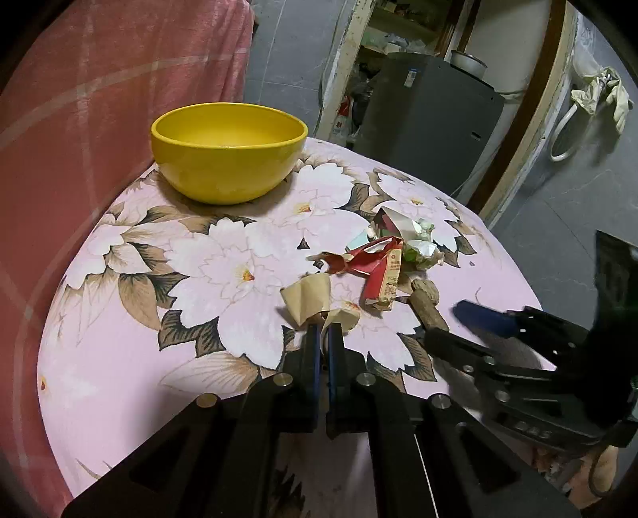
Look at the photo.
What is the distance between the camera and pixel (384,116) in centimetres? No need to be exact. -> 100 centimeters.
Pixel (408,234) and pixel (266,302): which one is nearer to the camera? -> Pixel (266,302).
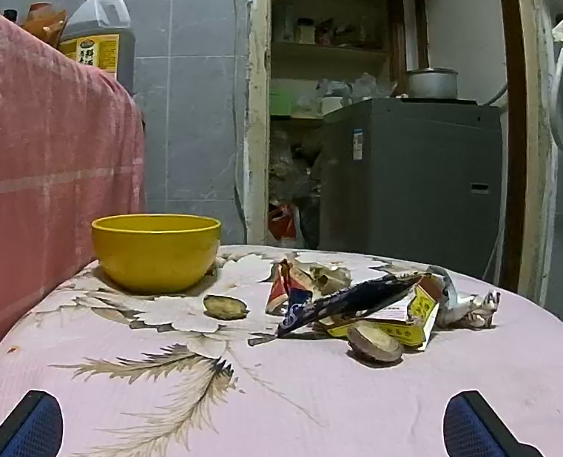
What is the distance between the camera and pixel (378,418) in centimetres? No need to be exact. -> 21 centimeters.
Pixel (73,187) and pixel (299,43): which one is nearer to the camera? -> Pixel (73,187).
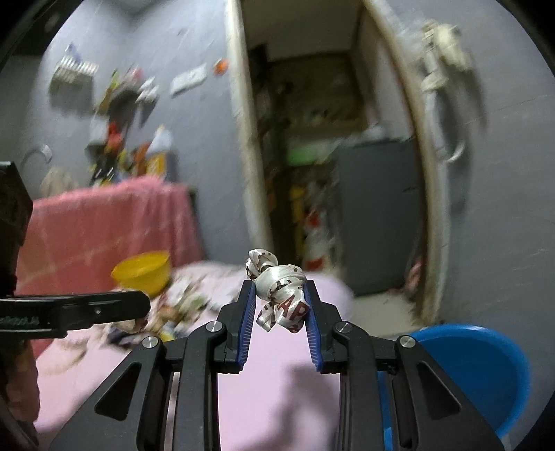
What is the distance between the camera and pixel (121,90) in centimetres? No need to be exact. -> 65 centimeters.
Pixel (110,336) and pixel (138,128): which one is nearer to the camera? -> Pixel (110,336).
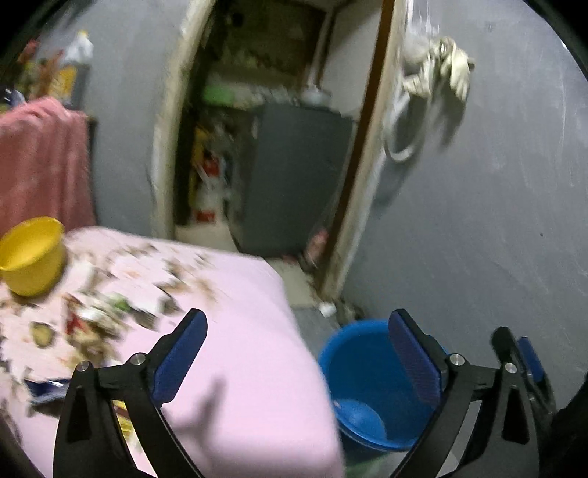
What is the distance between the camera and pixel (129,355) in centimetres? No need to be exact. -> 15 centimeters.
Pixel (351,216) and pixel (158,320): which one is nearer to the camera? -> Pixel (158,320).
